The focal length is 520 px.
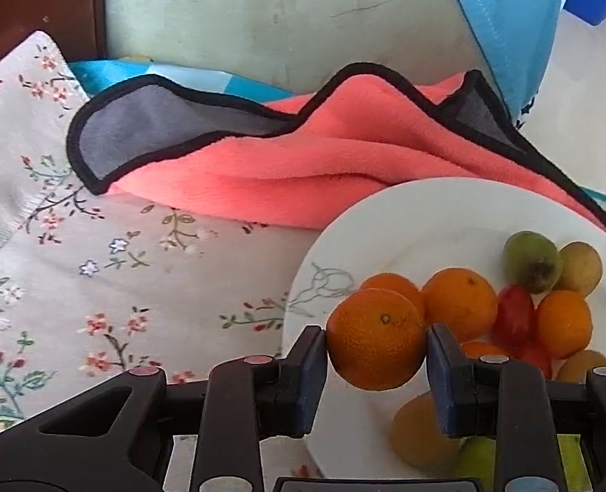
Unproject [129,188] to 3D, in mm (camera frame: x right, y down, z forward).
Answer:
(-87, -27, 249)

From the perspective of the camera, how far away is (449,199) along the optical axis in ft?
0.86

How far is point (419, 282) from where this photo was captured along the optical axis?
0.24m

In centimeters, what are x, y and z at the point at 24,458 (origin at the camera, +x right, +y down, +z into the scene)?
(-4.2, 3.2, 6.5)

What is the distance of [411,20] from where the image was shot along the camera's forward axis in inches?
11.30

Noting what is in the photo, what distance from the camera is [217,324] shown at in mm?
221

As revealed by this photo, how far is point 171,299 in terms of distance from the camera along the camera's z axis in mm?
225

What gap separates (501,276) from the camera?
246 millimetres

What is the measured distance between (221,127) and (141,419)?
0.21 m

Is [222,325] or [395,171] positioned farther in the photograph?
[395,171]

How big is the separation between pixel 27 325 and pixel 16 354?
15 mm

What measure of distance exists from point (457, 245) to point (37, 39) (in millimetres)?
270

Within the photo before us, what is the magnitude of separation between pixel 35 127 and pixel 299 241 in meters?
0.16

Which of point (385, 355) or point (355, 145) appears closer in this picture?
point (385, 355)

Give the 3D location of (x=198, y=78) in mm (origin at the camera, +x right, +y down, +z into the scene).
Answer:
(-74, -113, 343)

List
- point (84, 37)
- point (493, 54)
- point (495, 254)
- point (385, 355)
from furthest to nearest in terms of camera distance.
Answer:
1. point (84, 37)
2. point (493, 54)
3. point (495, 254)
4. point (385, 355)

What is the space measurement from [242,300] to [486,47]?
20.2cm

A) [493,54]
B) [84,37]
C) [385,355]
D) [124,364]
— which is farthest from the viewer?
[84,37]

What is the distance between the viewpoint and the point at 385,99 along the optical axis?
0.868ft

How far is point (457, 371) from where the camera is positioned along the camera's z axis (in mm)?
105

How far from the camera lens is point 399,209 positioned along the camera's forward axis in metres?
0.25

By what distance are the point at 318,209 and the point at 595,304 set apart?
15.2 cm

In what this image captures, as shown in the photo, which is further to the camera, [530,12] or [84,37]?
[84,37]
